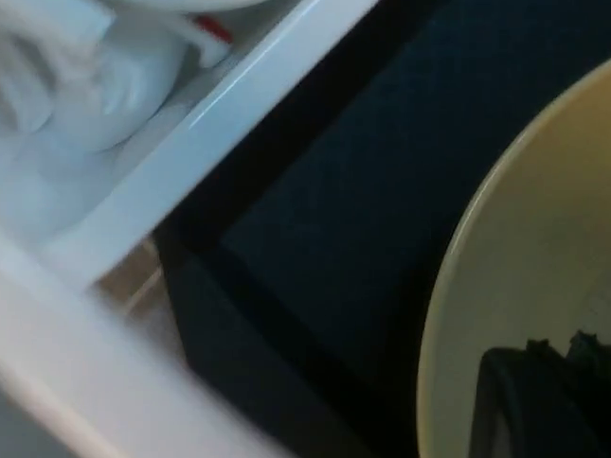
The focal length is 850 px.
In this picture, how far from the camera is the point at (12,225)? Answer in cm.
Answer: approximately 21 centimetres
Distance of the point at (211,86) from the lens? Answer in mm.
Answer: approximately 220 millimetres
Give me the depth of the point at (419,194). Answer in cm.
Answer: approximately 31 centimetres
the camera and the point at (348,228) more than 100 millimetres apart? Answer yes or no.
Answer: yes
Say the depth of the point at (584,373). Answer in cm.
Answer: approximately 11 centimetres
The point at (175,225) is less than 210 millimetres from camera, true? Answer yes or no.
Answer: no
